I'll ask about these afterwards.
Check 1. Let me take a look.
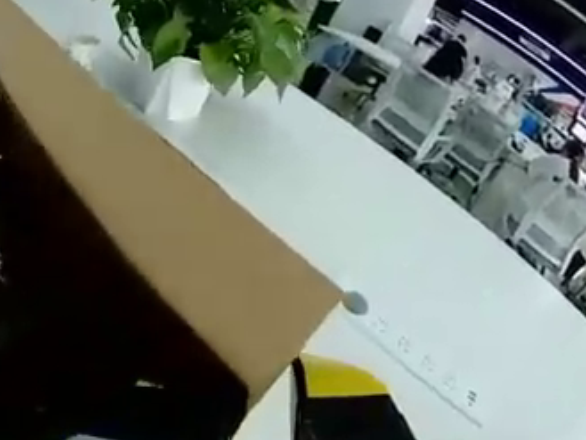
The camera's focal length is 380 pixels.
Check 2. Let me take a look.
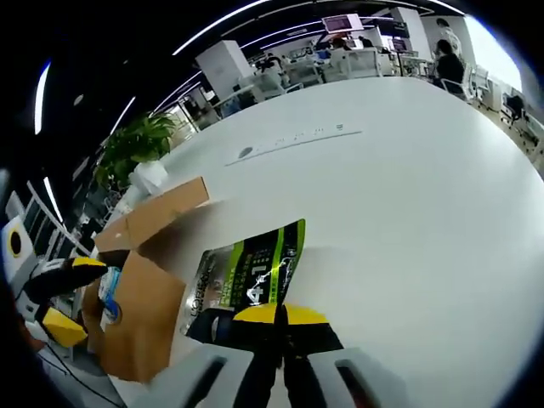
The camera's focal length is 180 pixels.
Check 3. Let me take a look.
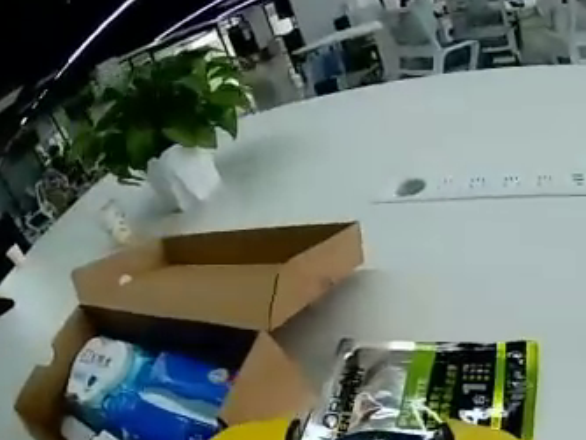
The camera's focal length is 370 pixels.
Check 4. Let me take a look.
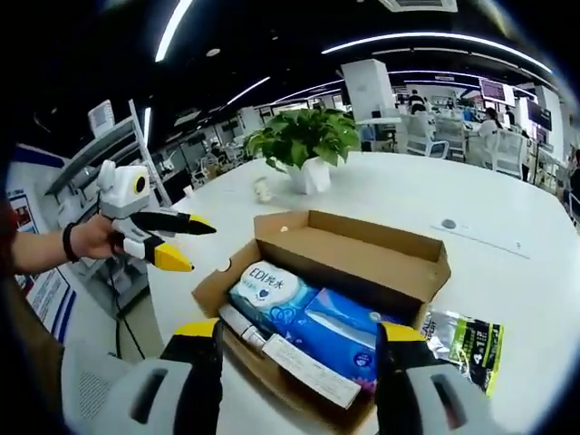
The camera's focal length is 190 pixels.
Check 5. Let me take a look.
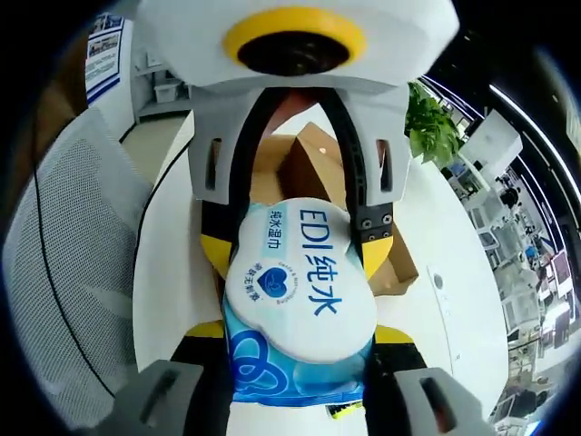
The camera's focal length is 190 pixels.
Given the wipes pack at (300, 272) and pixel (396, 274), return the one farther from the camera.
pixel (396, 274)

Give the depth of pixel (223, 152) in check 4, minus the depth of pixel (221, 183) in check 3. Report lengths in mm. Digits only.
4426

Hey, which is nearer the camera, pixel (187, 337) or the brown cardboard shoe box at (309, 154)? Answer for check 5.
pixel (187, 337)

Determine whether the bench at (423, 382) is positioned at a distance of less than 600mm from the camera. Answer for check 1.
yes

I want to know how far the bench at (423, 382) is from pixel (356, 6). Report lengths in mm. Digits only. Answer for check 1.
5364

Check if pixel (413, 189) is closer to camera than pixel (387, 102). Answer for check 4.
yes

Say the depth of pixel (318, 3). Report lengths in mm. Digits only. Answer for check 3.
4633

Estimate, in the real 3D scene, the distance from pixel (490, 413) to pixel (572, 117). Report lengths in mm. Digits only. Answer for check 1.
6494

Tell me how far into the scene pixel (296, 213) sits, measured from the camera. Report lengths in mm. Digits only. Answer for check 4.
417

